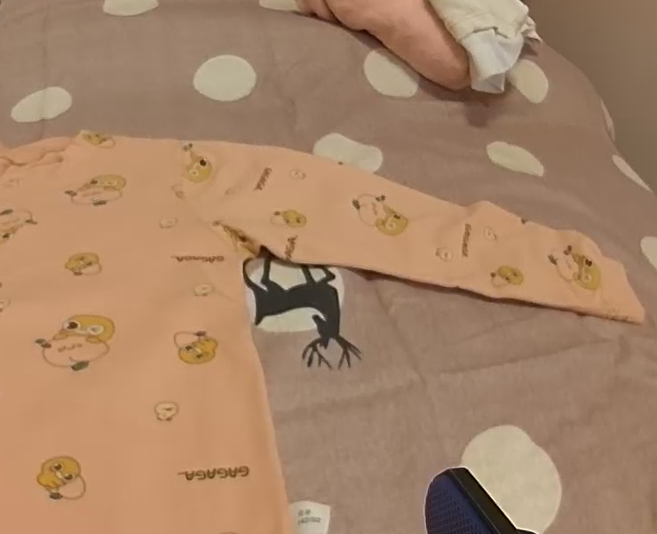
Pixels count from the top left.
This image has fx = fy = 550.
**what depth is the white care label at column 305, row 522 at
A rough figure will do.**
About 23cm.

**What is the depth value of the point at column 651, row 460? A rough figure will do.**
31cm or so.

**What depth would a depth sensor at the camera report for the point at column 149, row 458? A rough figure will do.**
I'd estimate 25cm.

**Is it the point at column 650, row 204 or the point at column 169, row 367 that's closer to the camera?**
Looks like the point at column 169, row 367.

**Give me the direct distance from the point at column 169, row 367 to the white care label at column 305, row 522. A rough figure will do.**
I'd say 12cm.

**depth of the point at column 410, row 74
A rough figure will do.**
62cm or so.

